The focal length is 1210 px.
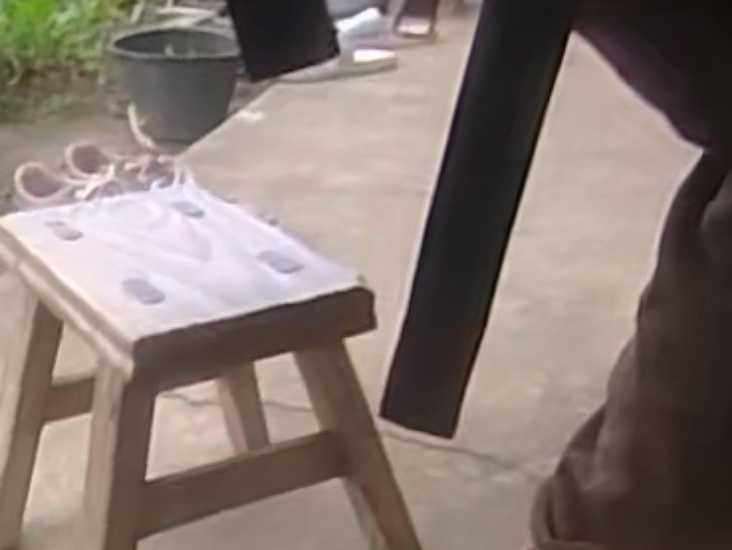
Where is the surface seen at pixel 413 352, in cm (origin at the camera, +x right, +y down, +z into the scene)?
(1.8, 3.0, 46.7)

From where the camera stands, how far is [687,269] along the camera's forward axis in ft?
1.621

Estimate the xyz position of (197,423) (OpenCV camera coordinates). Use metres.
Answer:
(-0.137, 0.121, 0.970)

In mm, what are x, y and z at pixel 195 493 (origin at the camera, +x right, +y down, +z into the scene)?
(-95, 122, 662)

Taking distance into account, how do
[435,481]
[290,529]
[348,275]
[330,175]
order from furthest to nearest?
[330,175] > [435,481] > [290,529] > [348,275]

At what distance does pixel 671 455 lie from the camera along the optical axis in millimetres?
505

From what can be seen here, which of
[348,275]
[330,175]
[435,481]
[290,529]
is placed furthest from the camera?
[330,175]

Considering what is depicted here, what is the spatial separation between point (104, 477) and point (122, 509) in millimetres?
19

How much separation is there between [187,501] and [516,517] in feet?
0.914

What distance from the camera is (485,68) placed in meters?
0.434

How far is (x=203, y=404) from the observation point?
3.196 ft

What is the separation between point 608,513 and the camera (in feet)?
1.793

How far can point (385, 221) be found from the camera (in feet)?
4.868

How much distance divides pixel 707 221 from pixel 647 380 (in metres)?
0.069

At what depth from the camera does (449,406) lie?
0.476 m

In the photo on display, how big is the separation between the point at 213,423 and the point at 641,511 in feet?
1.669

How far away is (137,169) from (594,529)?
34.30 inches

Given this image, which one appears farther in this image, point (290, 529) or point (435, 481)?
point (435, 481)

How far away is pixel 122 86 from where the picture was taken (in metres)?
2.789

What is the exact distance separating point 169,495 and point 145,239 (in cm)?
16.2

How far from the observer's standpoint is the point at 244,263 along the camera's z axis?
67.0cm

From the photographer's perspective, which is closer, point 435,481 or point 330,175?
point 435,481
